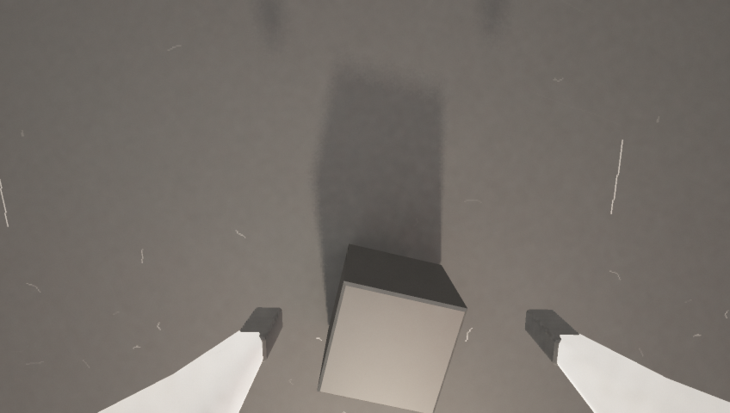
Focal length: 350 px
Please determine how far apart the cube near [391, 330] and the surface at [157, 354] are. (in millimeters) 128 mm
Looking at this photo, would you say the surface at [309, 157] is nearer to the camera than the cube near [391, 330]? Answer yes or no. No
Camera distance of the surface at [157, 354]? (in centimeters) 17.7 cm
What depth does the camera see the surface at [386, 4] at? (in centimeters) 14.6 cm
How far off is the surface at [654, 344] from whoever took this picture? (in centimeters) 17.7 cm
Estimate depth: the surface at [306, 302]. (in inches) 6.8 in
